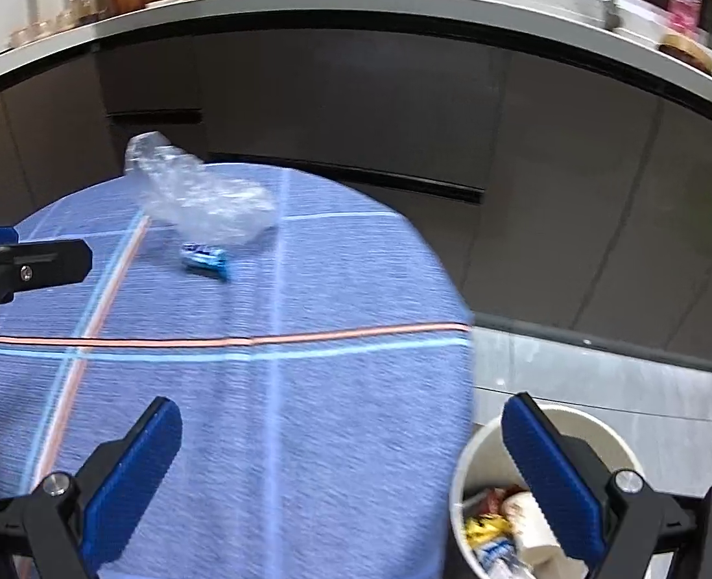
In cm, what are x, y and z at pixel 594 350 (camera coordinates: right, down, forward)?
(69.0, 17.7, 99.9)

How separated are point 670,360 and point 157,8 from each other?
66.55 inches

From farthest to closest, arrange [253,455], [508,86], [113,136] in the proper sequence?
1. [113,136]
2. [508,86]
3. [253,455]

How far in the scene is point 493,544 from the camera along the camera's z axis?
1.172 ft

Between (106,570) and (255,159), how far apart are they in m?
0.90

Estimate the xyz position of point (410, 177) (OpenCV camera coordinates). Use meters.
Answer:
(0.119, -0.241, 0.832)

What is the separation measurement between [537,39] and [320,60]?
0.43 m

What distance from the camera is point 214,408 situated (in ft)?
0.74

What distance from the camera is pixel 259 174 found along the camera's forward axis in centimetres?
46.0

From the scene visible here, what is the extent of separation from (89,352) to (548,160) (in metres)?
0.81

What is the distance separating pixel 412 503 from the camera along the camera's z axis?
0.18 m

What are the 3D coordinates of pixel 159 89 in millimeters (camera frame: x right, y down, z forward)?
(-488, -503, 822)

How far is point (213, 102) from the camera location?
2.694ft

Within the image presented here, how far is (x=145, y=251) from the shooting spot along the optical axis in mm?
341

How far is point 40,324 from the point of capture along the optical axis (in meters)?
0.26

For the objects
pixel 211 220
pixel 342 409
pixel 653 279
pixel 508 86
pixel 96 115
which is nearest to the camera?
pixel 342 409

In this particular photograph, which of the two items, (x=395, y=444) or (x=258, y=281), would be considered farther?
(x=258, y=281)

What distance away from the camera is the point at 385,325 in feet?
0.92

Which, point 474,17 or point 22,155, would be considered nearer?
point 474,17

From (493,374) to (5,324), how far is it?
3.198 ft

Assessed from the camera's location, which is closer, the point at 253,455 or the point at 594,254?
the point at 253,455

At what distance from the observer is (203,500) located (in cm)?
17.9

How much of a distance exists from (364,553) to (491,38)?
769 millimetres
